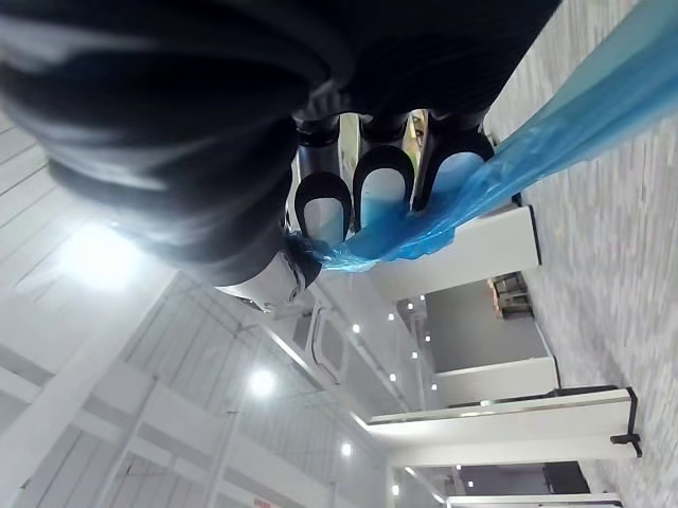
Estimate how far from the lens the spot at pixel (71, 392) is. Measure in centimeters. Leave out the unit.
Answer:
190.5
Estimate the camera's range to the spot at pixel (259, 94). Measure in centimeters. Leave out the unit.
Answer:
4.7
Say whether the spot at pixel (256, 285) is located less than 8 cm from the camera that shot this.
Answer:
Nope
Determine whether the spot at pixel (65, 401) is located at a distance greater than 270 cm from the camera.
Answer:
Nope
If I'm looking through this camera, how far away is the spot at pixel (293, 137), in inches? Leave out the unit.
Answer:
2.5
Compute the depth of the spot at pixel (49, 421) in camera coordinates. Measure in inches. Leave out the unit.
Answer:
70.4
